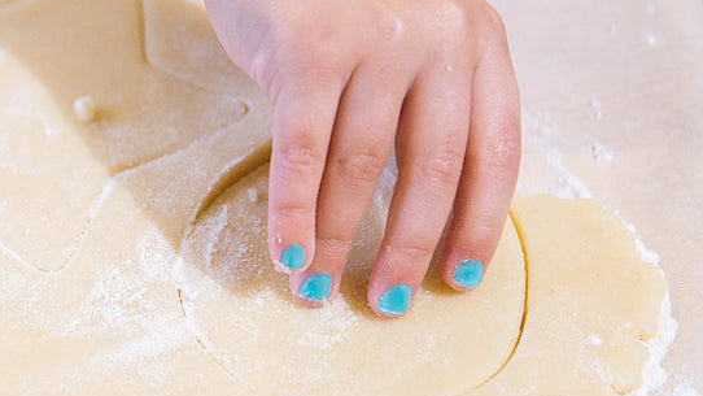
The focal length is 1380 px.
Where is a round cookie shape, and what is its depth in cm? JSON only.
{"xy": [345, 323], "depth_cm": 27.4}
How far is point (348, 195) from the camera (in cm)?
26.3
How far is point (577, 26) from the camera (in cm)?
33.5
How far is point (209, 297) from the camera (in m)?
0.28
